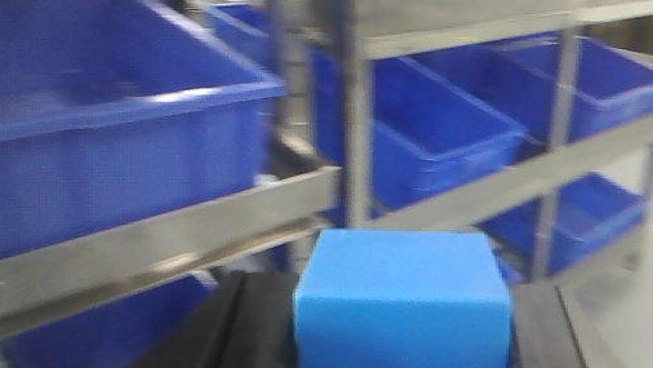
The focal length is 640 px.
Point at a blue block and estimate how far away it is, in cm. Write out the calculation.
Position in the image: (401, 346)
Opposite edges: (298, 356), (507, 361)
Apparent span = √((507 − 298)² + (361 − 356)²) = 209 px
True span ≈ 3.1 cm
Distance = focal length × true span ÷ apparent span = 640 × 3.1 ÷ 209 = 9.5 cm
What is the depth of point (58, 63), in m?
1.01
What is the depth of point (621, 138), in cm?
174.3
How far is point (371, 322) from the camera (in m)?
0.09
